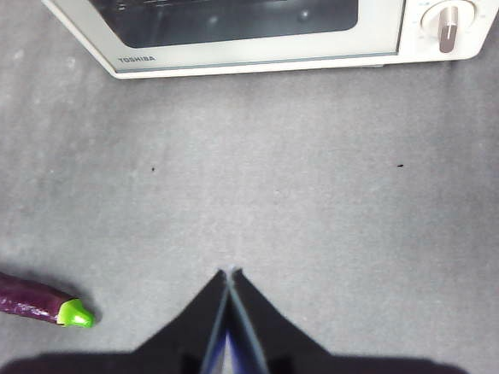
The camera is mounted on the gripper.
Side offset from my fingertips to the oven seen at (251, 35)? (Unit: mm) Leave out the unit. Use signs: + is right.
Answer: 18
What vertical offset, in the gripper frame, lies between the oven seen at (251, 35) and the gripper's approach axis? (Unit: mm) Leave out the unit. Count down as positive.
Answer: -88
How much more must the gripper move forward for its fingers to be level with the oven seen at (251, 35)? (Unit: mm) Leave out the unit.
Answer: 271
